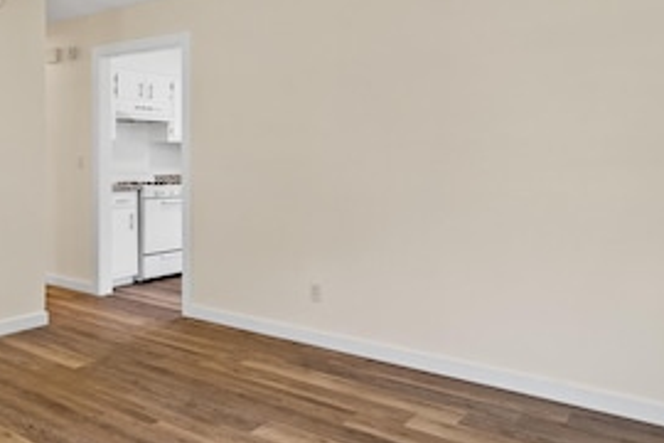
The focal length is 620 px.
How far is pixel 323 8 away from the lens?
4.05 m

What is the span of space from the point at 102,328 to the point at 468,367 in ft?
7.83

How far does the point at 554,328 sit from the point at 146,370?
2.18 m

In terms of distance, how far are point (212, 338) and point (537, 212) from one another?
216 centimetres

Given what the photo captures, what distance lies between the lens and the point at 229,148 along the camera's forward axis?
14.8 ft

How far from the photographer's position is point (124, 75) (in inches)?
232

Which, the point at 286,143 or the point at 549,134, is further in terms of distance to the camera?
the point at 286,143

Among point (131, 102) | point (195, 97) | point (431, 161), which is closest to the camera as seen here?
point (431, 161)

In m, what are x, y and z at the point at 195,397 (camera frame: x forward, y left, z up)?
(3.27, 0.74, -0.90)

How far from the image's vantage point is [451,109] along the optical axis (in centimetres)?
375

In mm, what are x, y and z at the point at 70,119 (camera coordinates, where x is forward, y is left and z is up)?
(5199, 2392, 918)

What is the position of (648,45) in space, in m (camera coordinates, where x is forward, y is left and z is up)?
(3.30, -1.40, 0.85)

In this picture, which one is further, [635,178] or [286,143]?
[286,143]

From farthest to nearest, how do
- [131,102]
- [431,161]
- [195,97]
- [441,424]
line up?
[131,102], [195,97], [431,161], [441,424]

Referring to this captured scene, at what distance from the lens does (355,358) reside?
4143 mm

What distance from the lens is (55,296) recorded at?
16.9 feet

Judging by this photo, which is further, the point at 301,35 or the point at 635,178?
the point at 301,35

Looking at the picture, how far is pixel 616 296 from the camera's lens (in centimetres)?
349

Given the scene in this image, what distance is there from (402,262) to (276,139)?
116cm

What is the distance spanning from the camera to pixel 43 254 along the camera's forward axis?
4.21m

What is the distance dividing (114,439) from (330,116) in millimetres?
2352

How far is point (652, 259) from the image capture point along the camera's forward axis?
3402mm

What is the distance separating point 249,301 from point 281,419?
5.02ft
